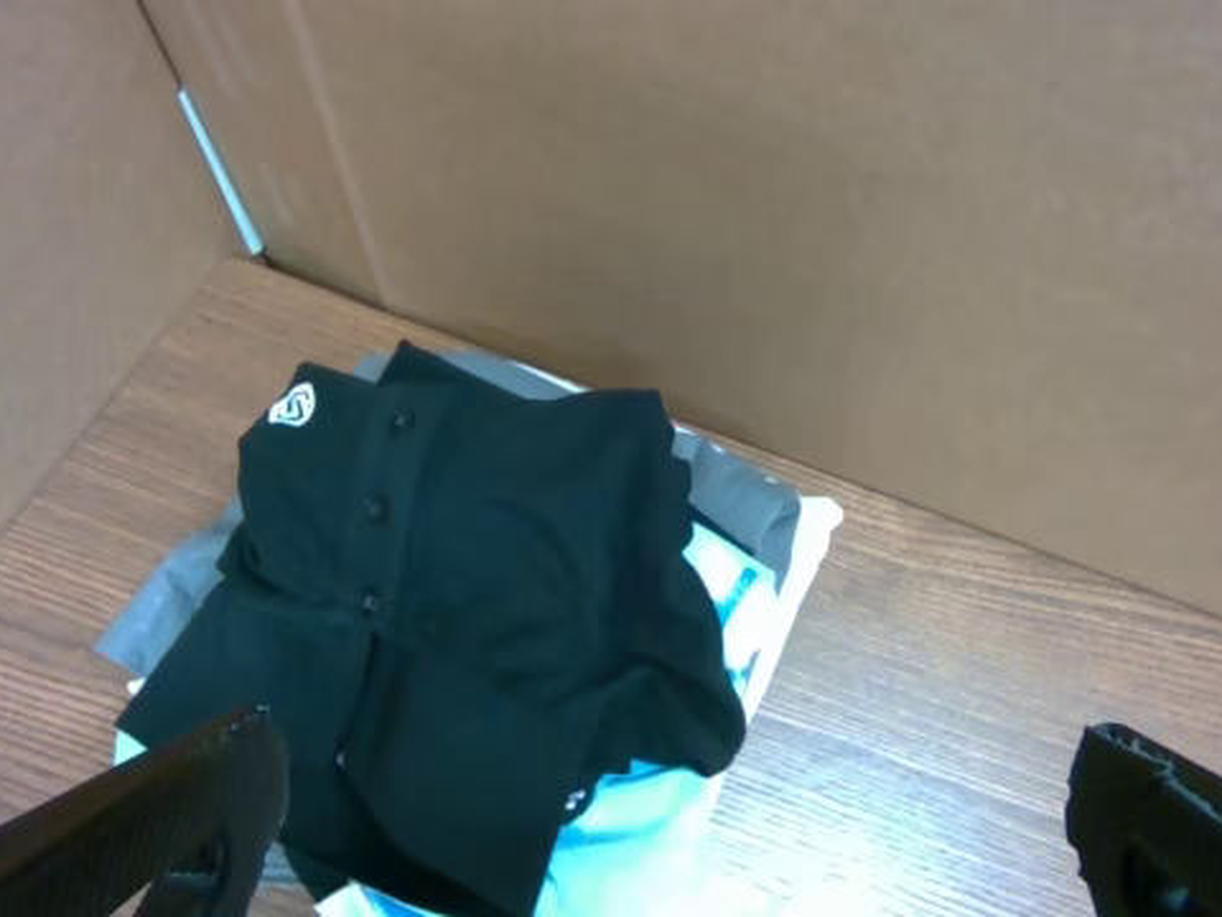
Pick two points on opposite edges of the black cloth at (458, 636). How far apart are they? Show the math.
True size ≈ 22.3 cm
Opposite edges: (216, 589), (730, 689)
Apparent size = sqrt((730 - 216)^2 + (689 - 589)^2) = 524 px
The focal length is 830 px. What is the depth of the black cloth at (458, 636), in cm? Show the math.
Distance = focal length * true size / apparent size = 830 * 22.3 / 524 = 35.3 cm
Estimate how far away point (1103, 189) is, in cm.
31.1
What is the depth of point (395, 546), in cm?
33.7
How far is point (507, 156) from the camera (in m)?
0.403
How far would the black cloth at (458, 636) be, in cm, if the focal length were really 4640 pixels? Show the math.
Distance = focal length * true size / apparent size = 4640 * 22.3 / 524 = 197.5 cm
